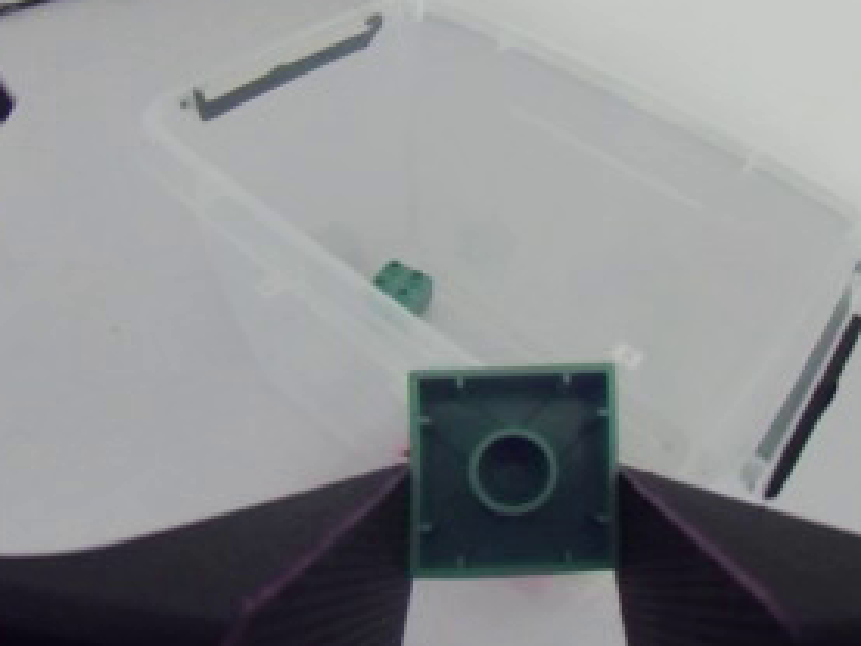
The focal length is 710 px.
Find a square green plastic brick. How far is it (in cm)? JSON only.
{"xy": [508, 423], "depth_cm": 10.7}
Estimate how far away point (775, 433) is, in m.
0.206
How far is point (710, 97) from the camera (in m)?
0.596
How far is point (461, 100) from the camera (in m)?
0.387
